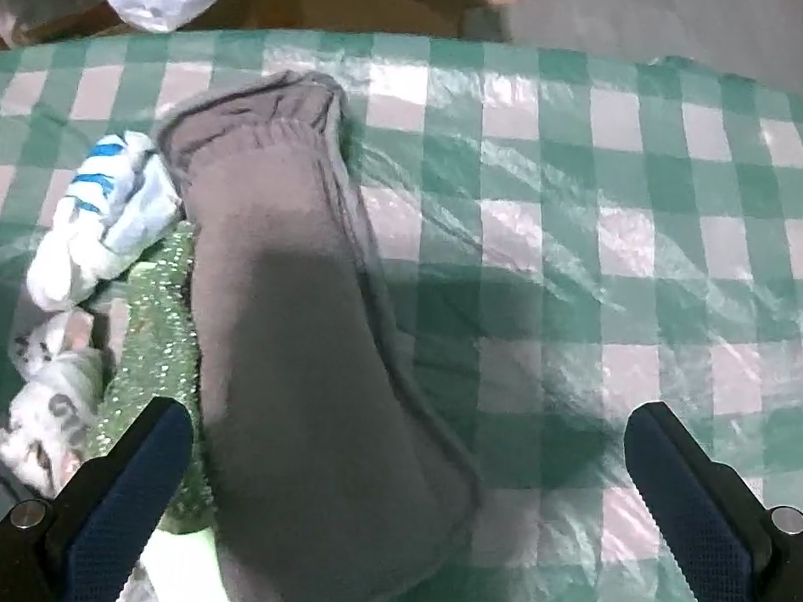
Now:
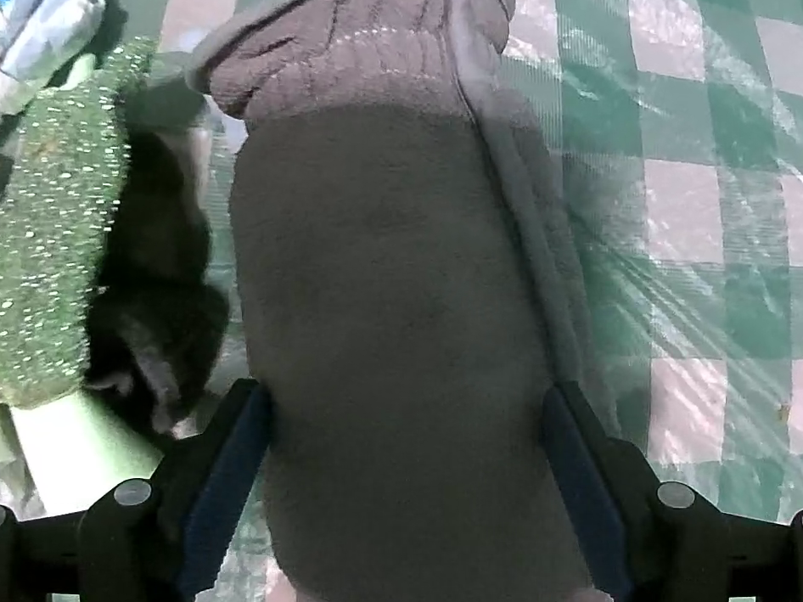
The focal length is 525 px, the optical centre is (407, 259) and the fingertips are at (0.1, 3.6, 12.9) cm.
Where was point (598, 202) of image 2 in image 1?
[567, 379]
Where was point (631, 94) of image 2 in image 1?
[595, 295]
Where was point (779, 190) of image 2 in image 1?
[708, 358]
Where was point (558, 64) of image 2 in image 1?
[541, 274]
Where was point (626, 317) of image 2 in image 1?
[584, 461]
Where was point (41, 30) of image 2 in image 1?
[140, 218]
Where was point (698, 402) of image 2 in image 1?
[638, 518]
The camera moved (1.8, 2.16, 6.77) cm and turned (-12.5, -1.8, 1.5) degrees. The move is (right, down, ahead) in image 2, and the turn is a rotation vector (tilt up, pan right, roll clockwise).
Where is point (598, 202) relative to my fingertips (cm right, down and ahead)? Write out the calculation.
Match in image 1: (567, 379)
Lens distortion: too large to triangulate
Depth ~ 16.5 cm
Right of the camera ~ 6.3 cm
Down from the camera ~ -1.9 cm
Offset = (right, down, depth) - fingertips = (6.3, -1.9, 16.5) - (0.1, 3.6, 12.9) = (6.2, -5.5, 3.6) cm
Is that point where the fingertips would close? no
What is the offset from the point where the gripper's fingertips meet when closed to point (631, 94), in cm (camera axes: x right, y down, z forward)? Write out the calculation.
Match in image 1: (595, 295)
Lens distortion: too large to triangulate
Depth ~ 16.9 cm
Right of the camera ~ 8.0 cm
Down from the camera ~ -5.9 cm
Offset = (right, down, depth) - fingertips = (8.0, -5.9, 16.9) - (0.1, 3.6, 12.9) = (7.9, -9.5, 4.0) cm
Is that point where the fingertips would close? no
